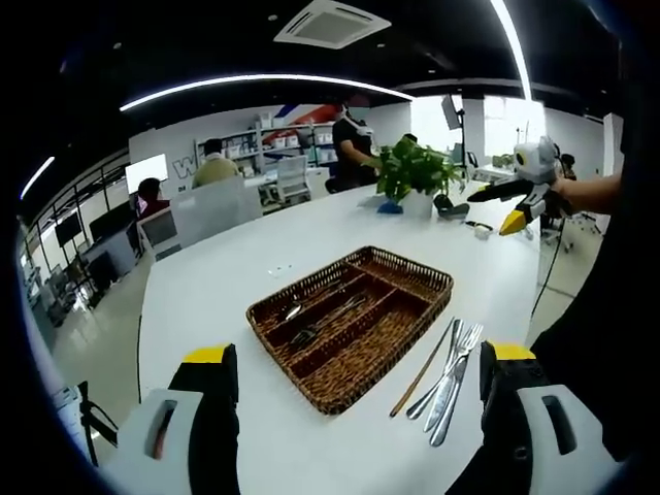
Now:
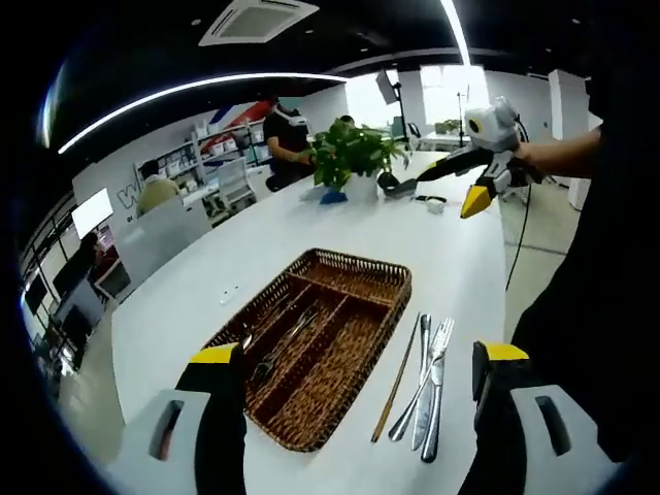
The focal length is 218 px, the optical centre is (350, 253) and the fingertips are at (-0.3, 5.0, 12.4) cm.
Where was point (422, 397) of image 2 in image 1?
[443, 386]
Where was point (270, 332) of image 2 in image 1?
[317, 307]
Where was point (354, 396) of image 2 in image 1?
[385, 372]
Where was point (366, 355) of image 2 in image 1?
[402, 340]
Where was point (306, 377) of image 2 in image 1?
[344, 350]
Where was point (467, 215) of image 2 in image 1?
[504, 233]
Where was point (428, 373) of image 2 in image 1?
[452, 367]
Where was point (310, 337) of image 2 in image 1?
[355, 317]
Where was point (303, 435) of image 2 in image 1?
[328, 399]
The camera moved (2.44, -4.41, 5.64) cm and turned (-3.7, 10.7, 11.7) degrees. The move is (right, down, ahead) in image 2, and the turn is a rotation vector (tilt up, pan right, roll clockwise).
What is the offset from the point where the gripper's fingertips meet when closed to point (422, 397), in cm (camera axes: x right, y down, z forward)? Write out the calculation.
Same point in image 1: (443, 386)
Lens distortion: too large to triangulate
Depth by eye ~ 23.8 cm
Right of the camera ~ 9.8 cm
Down from the camera ~ 19.6 cm
Offset = (right, down, depth) - fingertips = (9.8, 19.6, 23.8) - (-0.3, 5.0, 12.4) = (10.1, 14.6, 11.4) cm
Between the fingers? no
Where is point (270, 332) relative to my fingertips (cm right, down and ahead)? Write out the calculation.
Same point in image 1: (317, 307)
Lens distortion: too large to triangulate
Depth by eye ~ 33.7 cm
Right of the camera ~ -13.6 cm
Down from the camera ~ 13.5 cm
Offset = (right, down, depth) - fingertips = (-13.6, 13.5, 33.7) - (-0.3, 5.0, 12.4) = (-13.3, 8.5, 21.3) cm
Between the fingers? no
